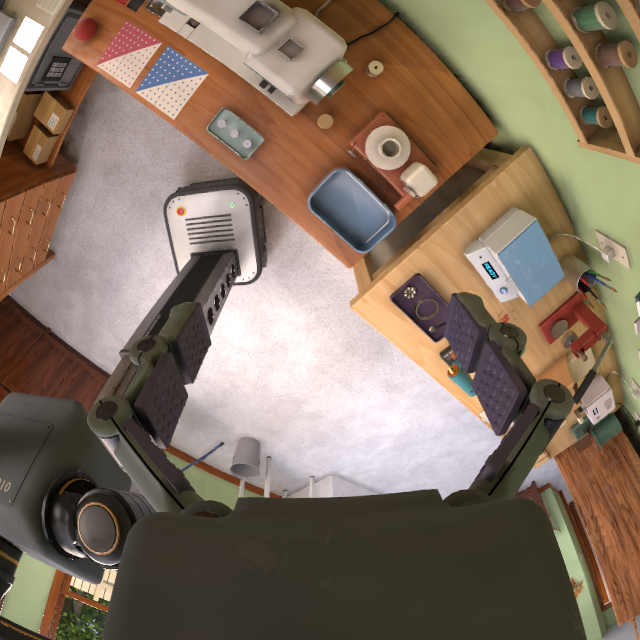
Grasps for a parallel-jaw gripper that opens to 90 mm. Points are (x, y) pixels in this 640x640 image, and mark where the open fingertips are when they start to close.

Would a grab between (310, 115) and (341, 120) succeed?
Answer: Yes

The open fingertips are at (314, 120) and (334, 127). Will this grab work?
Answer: Yes

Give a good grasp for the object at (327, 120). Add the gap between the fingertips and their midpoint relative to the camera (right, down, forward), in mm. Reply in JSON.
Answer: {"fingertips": [[319, 112], [332, 130]], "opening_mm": 49, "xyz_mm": [12, -421, 611]}

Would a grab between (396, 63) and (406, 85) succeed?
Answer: No

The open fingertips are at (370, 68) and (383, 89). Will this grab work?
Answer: No

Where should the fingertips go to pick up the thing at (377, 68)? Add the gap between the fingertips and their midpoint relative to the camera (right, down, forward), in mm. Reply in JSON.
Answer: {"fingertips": [[364, 62], [382, 77]], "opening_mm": 52, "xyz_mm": [118, -551, 573]}

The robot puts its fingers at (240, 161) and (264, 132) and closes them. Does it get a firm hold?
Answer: No

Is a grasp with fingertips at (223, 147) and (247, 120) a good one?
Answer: Yes

